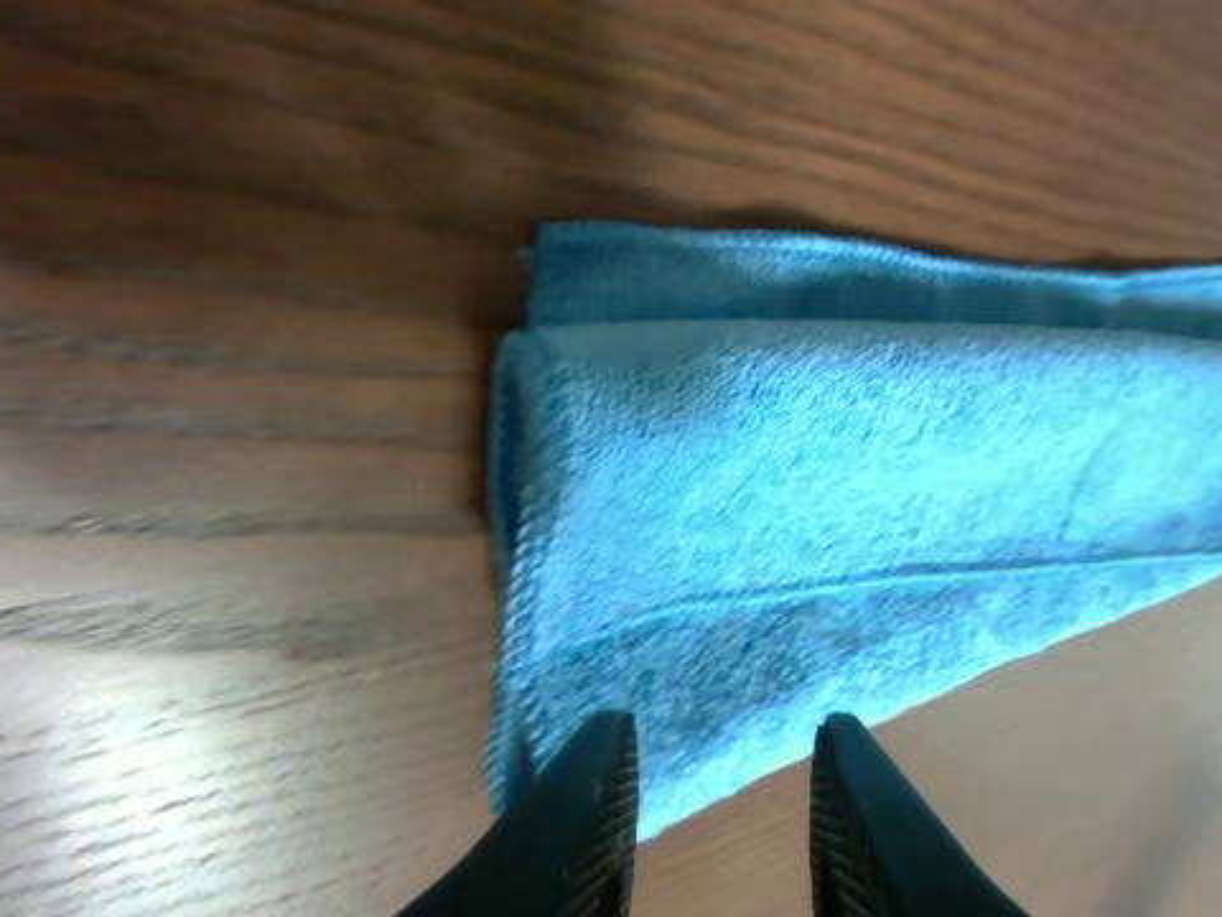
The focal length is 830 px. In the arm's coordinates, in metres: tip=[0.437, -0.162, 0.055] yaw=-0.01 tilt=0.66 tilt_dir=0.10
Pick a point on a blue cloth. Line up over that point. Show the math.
Blue cloth: pixel (874, 459)
Spot straight below the gripper: (527, 581)
Gap right in the image ≈ 0.078 m
Gap up in the image ≈ 0.002 m
Image right, in the arm's axes = (cos(yaw), sin(yaw)) = (cos(-0.01), sin(-0.01)) = (1.000, -0.010)
Image up, in the arm's axes = (-sin(yaw), cos(yaw)) = (0.010, 1.000)
Move = gap right × image right + gap up × image up = 0.078 × (1.000, -0.010) + 0.002 × (0.010, 1.000) = (0.078, 0.001) m
Goal = tip + move = (0.437, -0.162) + (0.078, 0.001) = (0.515, -0.161) m
Length of the move = √(0.078² + 0.001²) = 0.078 m
Lined up before moving (within 0.02 m)? 0.078 ≥ 0.02, so no
